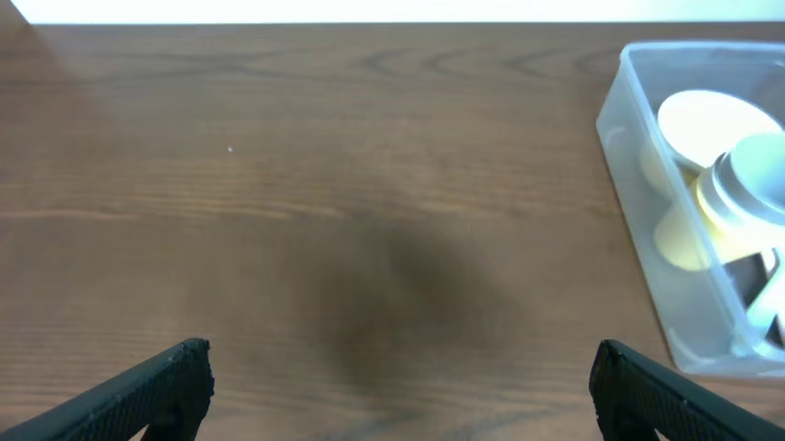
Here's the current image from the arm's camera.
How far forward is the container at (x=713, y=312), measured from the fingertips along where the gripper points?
Around 14.8 cm forward.
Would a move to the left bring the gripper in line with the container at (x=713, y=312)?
no
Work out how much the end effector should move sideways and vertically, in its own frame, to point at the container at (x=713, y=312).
Go 22.2 cm right and 10.6 cm down.
